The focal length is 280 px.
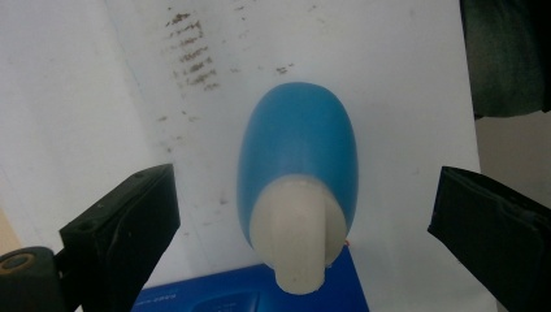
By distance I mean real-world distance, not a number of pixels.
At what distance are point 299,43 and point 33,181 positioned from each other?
12.45 inches

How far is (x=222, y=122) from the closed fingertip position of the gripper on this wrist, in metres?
0.178

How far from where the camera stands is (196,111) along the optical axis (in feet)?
0.901

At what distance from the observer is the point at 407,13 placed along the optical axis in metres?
0.245

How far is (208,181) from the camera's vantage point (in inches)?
11.47

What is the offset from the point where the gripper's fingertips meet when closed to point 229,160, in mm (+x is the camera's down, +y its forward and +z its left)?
(-3, 171, 56)

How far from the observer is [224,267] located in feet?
1.033

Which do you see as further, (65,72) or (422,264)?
(422,264)

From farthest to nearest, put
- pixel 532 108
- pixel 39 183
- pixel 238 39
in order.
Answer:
1. pixel 532 108
2. pixel 39 183
3. pixel 238 39

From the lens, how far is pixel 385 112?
26.6 centimetres

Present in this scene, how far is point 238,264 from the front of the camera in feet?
1.027

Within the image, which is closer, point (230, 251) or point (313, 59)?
point (313, 59)

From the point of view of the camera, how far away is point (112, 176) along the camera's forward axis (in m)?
0.296

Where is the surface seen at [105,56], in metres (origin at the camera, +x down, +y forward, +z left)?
(-0.095, 0.267, 0.162)

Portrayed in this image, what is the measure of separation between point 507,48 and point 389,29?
0.227 m

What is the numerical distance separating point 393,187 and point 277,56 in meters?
0.171

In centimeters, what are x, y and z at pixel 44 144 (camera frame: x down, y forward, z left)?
(-1.2, 29.2, 24.1)

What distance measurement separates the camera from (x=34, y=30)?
265 millimetres

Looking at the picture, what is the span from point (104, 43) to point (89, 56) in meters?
0.021

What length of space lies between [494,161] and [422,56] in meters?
0.887

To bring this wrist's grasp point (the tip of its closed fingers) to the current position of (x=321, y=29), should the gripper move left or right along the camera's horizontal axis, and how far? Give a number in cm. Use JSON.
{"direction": "right", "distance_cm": 3.1}

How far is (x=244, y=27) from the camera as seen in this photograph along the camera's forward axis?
25.5 cm

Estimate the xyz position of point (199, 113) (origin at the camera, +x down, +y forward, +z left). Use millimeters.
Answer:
(-42, 275, 74)

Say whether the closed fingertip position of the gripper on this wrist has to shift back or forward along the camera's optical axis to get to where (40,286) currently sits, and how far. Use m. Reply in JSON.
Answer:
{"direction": "back", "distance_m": 0.061}

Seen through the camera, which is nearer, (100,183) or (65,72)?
(65,72)

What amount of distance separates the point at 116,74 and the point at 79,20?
2.24 inches

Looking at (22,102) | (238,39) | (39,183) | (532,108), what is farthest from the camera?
(532,108)
